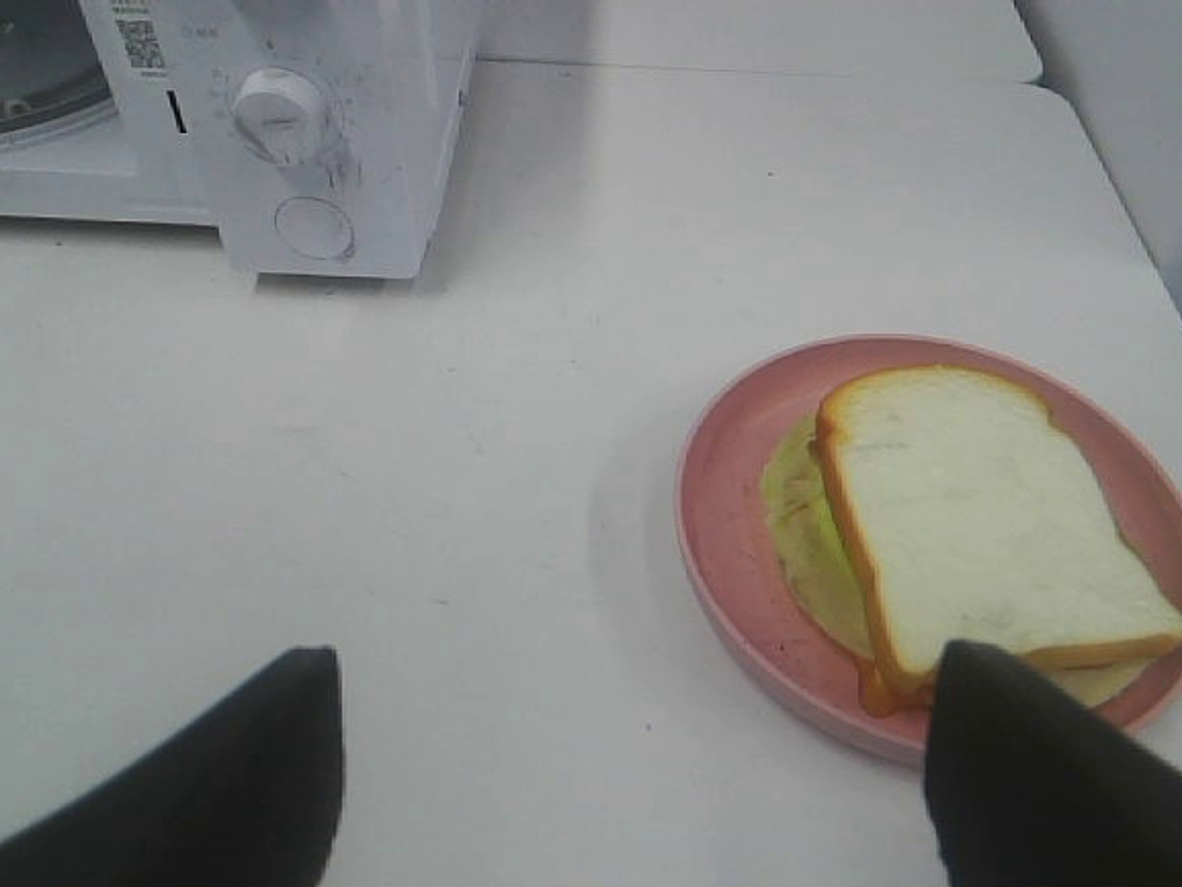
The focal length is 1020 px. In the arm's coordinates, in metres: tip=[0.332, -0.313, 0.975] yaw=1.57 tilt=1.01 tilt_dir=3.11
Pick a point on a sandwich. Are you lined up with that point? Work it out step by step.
Sandwich: at (976, 523)
Where the gripper would land if lowered straight down: below the picture
Gap right in the picture ≈ 0.142 m
Gap up in the picture ≈ 0.159 m
Picture right, in the arm's axes = (cos(yaw), sin(yaw)) = (cos(1.57), sin(1.57)) = (0.001, 1.000)
Picture up, in the arm's axes = (-sin(yaw), cos(yaw)) = (-1.000, 0.001)
Move = gap right × picture right + gap up × picture up = 0.142 × (0.001, 1.000) + 0.159 × (-1.000, 0.001) = (-0.159, 0.142) m
Target = tip + move = (0.332, -0.313) + (-0.159, 0.142) = (0.173, -0.171) m
Length of the move = √((-0.159)² + 0.142²) = 0.213 m
Lined up (within 0.02 m)? 0.213 ≥ 0.02, so no
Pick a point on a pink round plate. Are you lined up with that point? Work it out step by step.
Pink round plate: at (724, 537)
Where the gripper would land if lowered straight down: below the picture
Gap right in the picture ≈ 0.056 m
Gap up in the picture ≈ 0.179 m
Picture right, in the arm's axes = (cos(yaw), sin(yaw)) = (cos(1.57), sin(1.57)) = (0.001, 1.000)
Picture up, in the arm's axes = (-sin(yaw), cos(yaw)) = (-1.000, 0.001)
Move = gap right × picture right + gap up × picture up = 0.056 × (0.001, 1.000) + 0.179 × (-1.000, 0.001) = (-0.179, 0.056) m
Target = tip + move = (0.332, -0.313) + (-0.179, 0.056) = (0.153, -0.257) m
Length of the move = √((-0.179)² + 0.056²) = 0.188 m
Lined up (within 0.02 m)? 0.188 ≥ 0.02, so no
